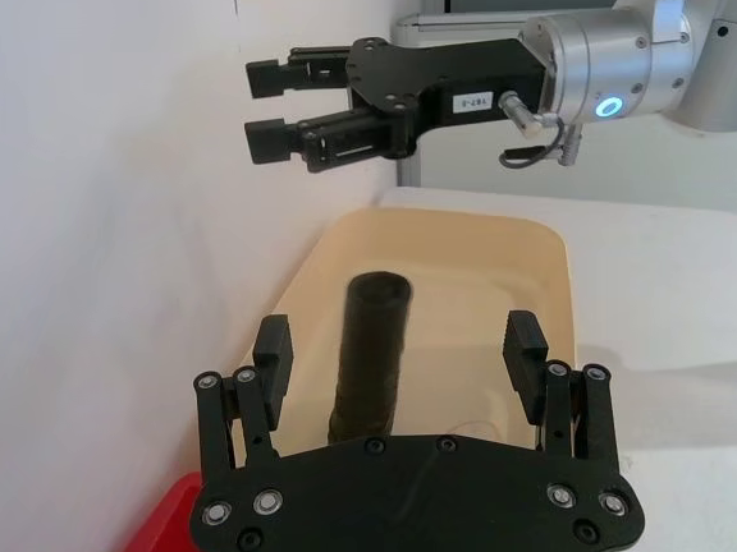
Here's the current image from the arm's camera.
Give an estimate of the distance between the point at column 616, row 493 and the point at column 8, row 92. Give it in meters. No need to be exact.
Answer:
0.26 metres.
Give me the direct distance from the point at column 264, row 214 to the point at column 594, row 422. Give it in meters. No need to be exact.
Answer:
0.35 metres.
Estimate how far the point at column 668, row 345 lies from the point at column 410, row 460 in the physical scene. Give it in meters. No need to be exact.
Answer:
0.49 metres.
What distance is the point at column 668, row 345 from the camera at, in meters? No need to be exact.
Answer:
0.50 metres.
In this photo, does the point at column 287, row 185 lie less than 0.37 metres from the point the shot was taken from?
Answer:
No.
